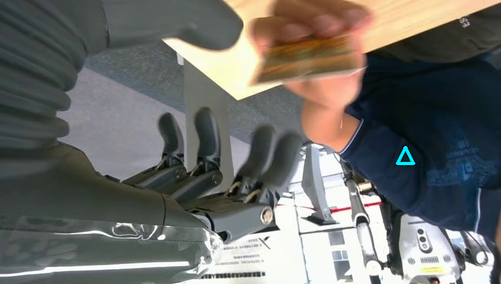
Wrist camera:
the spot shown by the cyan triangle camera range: 47.8 centimetres.
